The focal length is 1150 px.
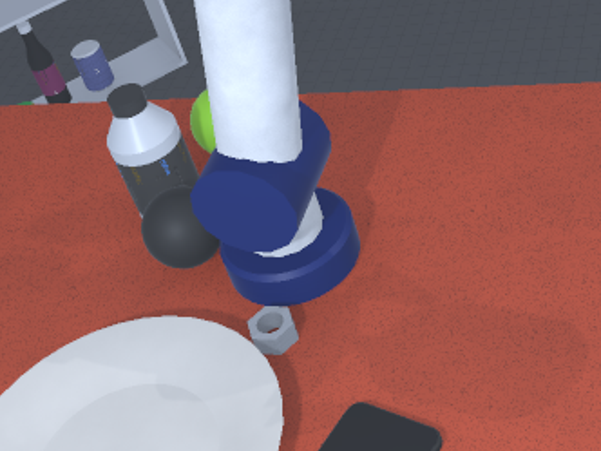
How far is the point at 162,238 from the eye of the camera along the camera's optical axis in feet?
2.954

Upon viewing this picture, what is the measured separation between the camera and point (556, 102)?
3.197 feet

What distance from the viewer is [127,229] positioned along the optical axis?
1002 mm

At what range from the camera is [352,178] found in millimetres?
972

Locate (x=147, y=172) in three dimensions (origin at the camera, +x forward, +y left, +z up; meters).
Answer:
(0.941, 0.125, 0.043)

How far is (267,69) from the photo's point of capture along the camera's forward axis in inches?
29.62

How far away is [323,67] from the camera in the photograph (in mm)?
2708

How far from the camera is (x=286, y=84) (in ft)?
2.534

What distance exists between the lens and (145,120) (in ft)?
3.042

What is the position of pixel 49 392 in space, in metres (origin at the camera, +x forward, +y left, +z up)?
(0.863, 0.185, -0.123)

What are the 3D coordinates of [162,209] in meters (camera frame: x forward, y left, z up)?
(0.903, 0.108, 0.013)

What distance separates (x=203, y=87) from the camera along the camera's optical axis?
277.9 centimetres
